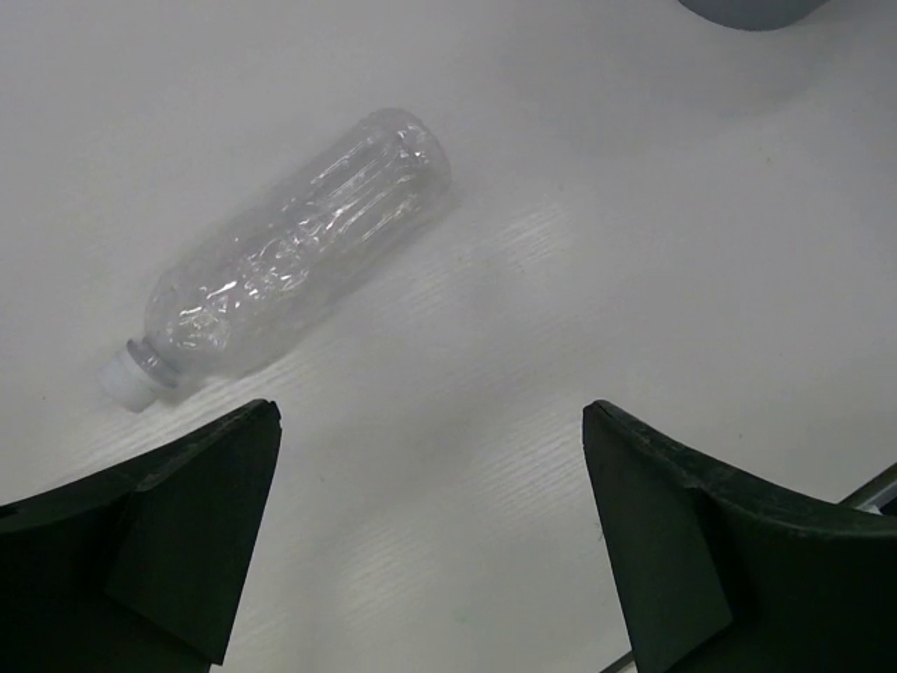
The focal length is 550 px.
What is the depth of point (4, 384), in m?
0.29
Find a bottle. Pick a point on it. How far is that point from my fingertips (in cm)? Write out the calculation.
Where the fingertips would meet: at (430, 404), depth: about 14.9 cm
Bottle: at (229, 309), depth: about 26.7 cm
Ahead = object depth - fingertip depth = 26.7 - 14.9 = 11.8 cm
Right of the fingertips: about -10.3 cm
Down from the fingertips: about -3.4 cm
Distance = sqrt(ahead^2 + right^2 + down^2) = sqrt(11.8^2 + (-10.3)^2 + (-3.4)^2) = 16.0 cm
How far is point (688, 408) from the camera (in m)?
0.37
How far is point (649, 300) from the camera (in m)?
0.37
